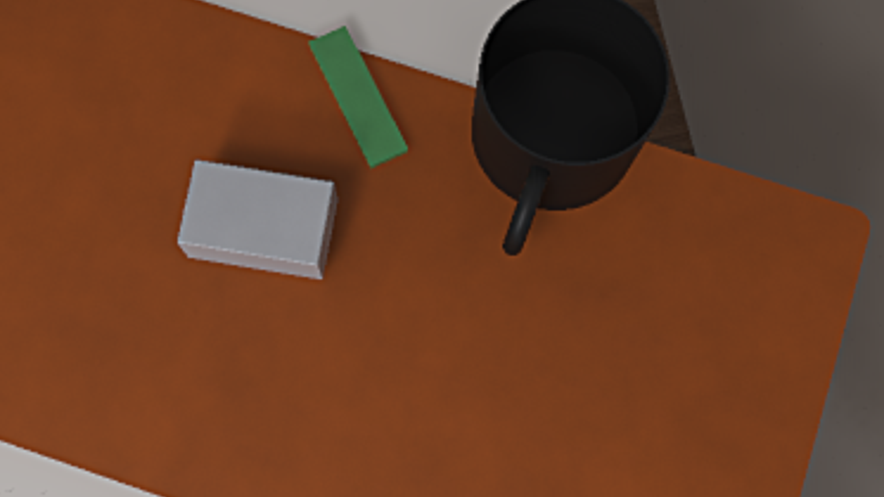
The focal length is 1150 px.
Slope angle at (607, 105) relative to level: 0 deg
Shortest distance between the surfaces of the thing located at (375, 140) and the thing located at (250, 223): 0.025m
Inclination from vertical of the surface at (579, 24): 0 deg
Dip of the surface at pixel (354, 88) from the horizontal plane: 0 deg
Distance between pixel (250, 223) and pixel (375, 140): 0.087m
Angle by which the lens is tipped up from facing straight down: 14 deg
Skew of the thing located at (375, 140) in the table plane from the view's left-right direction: 64 deg
